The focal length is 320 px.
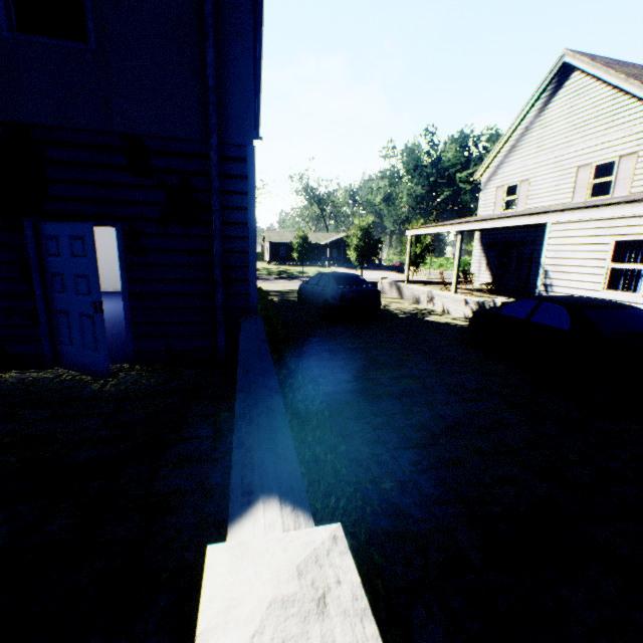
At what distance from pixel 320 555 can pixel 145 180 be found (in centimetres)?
542

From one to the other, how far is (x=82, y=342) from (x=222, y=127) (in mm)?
3828

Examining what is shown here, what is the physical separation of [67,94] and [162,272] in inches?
102

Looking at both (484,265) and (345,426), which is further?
(484,265)

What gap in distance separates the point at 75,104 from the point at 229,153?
6.78 ft

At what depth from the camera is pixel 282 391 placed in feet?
13.6

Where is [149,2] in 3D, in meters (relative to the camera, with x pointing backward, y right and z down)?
(-4.37, -2.34, -4.33)

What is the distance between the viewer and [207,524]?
2.28m

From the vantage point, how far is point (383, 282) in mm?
20203

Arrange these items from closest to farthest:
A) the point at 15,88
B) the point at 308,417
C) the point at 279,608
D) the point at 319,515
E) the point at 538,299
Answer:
the point at 279,608, the point at 319,515, the point at 308,417, the point at 15,88, the point at 538,299

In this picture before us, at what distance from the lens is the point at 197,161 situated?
4.89 m

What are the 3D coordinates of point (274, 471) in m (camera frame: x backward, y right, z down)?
(-1.59, -0.23, 0.74)

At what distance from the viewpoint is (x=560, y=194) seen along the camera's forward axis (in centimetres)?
1565

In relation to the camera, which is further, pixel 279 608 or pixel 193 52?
pixel 193 52

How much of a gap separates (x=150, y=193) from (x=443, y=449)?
551 centimetres

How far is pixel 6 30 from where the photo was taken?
4.09m

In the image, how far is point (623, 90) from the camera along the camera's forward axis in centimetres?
1296

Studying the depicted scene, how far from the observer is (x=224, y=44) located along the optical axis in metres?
4.66

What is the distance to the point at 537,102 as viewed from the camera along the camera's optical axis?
16.8 meters

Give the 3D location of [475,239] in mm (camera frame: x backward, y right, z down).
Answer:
(-21422, 10276, -5456)

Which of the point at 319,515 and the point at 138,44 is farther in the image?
the point at 138,44

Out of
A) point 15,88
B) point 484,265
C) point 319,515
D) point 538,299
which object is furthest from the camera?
point 484,265

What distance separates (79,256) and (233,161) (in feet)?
8.52
